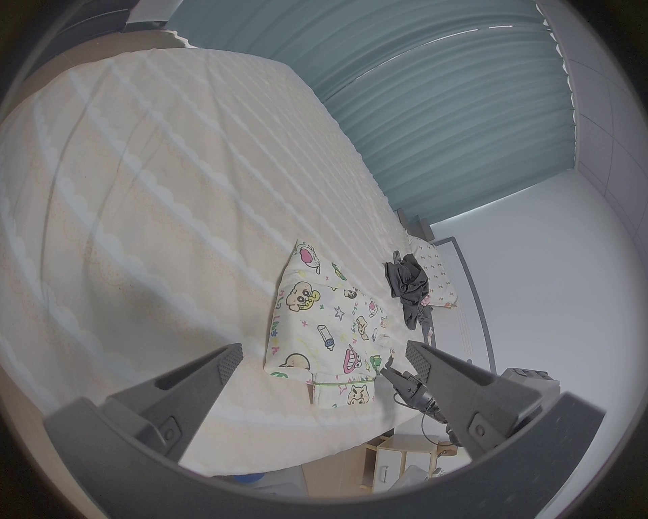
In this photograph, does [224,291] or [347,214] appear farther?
[347,214]

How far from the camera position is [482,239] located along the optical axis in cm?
134.4

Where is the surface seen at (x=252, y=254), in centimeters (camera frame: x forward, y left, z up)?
(22.1, 9.2, 0.7)

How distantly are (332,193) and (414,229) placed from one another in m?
1.71

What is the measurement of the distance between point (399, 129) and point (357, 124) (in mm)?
339

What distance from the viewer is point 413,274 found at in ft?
2.35

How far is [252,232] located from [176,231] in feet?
0.33

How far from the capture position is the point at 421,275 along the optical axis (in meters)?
0.69

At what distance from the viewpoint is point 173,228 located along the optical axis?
0.476ft

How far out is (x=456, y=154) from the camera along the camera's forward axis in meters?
1.16

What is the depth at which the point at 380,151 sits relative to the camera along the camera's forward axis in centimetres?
130.0

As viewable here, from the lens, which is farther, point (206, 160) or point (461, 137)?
point (461, 137)

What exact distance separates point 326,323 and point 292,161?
35.7cm

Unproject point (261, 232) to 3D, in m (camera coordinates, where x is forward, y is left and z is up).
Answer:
(0.243, 0.089, 0.039)

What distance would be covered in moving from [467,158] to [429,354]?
6.336ft

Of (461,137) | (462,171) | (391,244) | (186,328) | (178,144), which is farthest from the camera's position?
(462,171)

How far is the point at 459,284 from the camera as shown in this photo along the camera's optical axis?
4.213ft

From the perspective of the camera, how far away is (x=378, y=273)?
1.921ft

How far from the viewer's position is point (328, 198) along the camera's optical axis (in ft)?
1.50

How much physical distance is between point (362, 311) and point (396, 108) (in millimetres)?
1491

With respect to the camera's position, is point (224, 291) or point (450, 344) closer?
point (224, 291)

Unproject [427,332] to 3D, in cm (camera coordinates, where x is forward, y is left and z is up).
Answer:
(95.8, -66.4, -46.3)

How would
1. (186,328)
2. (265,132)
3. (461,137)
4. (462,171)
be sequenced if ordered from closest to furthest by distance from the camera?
(186,328) → (265,132) → (461,137) → (462,171)
